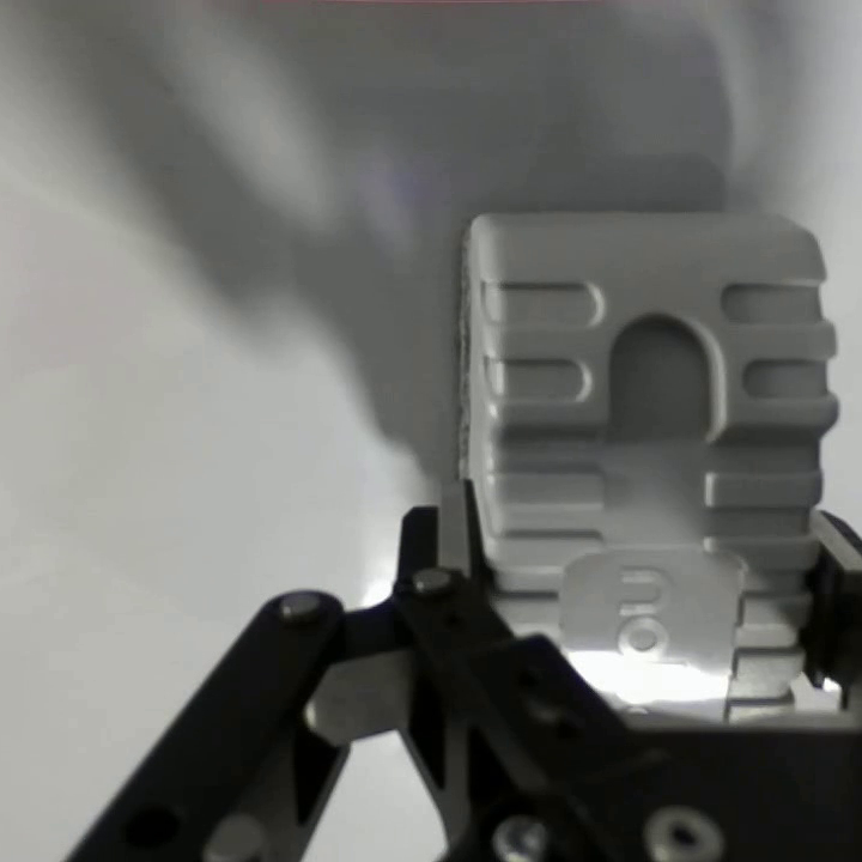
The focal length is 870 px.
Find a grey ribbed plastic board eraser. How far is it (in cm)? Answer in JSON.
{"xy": [648, 343], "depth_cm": 13.5}
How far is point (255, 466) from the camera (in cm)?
18.2
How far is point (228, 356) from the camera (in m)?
0.173
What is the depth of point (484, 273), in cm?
13.4
